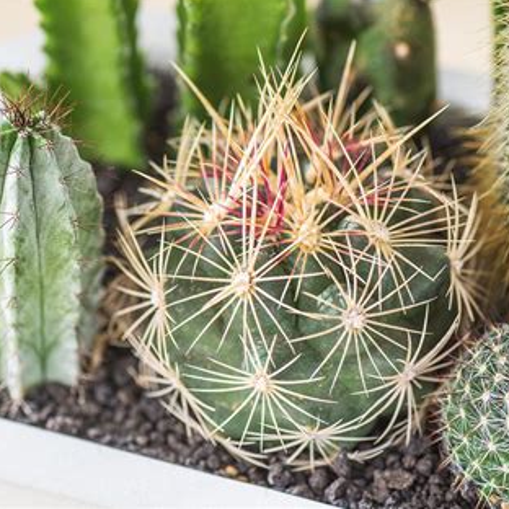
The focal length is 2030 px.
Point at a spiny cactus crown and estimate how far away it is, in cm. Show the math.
Location: (296, 276)
Opposite edges: (289, 459), (305, 80)
Apparent span = √((305 - 289)² + (459 - 80)²) = 379 px
Actual span ≈ 7.3 cm
Depth = focal length · actual span / apparent span = 2030 · 7.3 / 379 = 39.1 cm
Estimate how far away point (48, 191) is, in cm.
38.4
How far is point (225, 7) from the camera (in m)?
0.42
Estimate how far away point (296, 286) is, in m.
0.38
